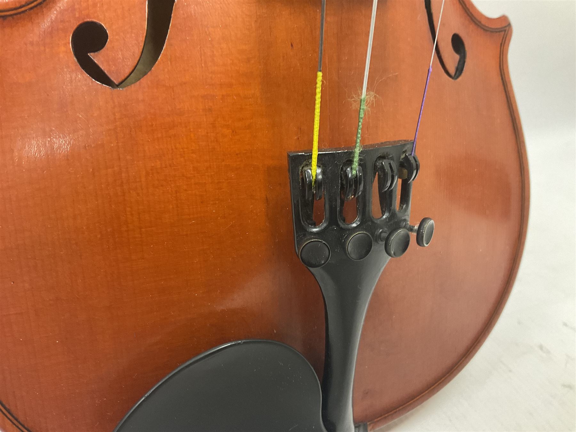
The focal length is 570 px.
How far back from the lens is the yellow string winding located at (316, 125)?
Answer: about 19.4 centimeters
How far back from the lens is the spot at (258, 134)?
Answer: about 20.8 centimeters
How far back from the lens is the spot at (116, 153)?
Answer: about 19.9 centimeters
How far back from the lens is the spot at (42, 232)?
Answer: about 19.8 centimeters
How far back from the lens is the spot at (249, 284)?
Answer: about 21.8 centimeters
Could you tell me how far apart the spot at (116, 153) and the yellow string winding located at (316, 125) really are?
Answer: about 7.1 centimeters
